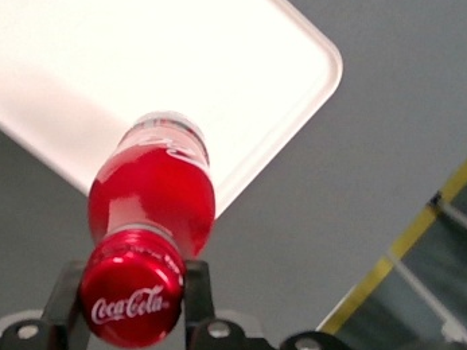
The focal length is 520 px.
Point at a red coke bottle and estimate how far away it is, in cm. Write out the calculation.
Location: (151, 203)
Edges: (88, 207), (201, 250)
Apparent span = √((201 - 88)² + (250 - 207)²) = 121 px
Real span ≈ 4.5 cm
Depth = focal length × real span / apparent span = 520 × 4.5 / 121 = 19.3 cm
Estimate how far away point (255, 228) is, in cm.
52.8
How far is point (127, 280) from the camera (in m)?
0.136
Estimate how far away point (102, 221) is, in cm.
18.9
